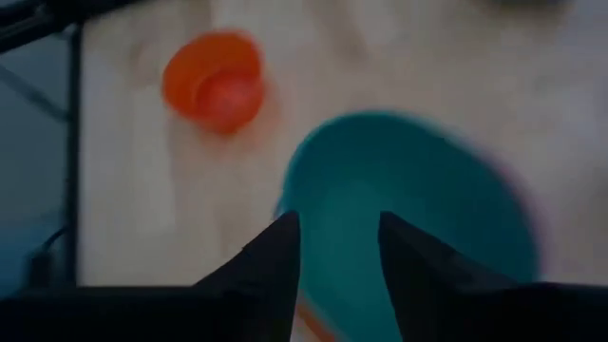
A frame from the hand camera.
How far is the light blue bowl located at column 374, row 164 beyond where the jaws currently end, along the gripper axis?

About 10.2 cm, forward only.

Lateral offset direction of the light blue bowl located at column 374, row 164 relative to the TCP: left or right?

Easy: right.

